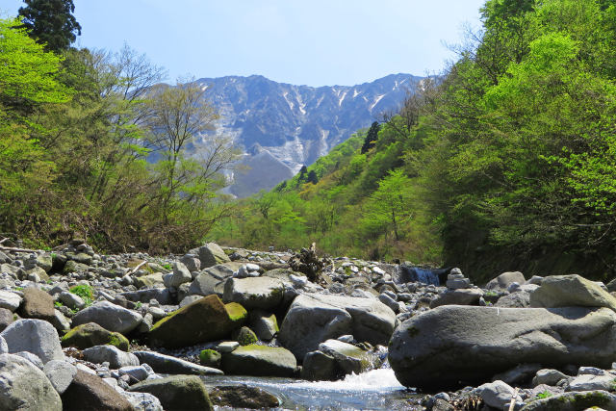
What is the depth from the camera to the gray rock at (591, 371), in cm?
480.1
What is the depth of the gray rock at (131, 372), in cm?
512.5
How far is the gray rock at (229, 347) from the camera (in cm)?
716.4
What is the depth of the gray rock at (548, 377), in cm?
493.8
